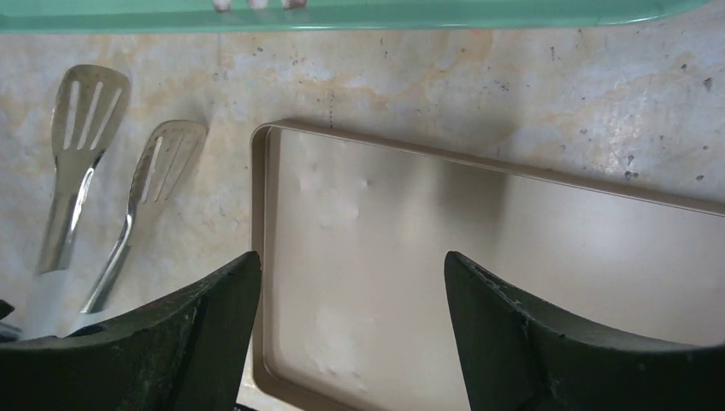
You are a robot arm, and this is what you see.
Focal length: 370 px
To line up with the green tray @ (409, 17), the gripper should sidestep right.
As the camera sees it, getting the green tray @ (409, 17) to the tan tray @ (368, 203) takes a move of 0.017 m left, 0.081 m down and 0.044 m forward.
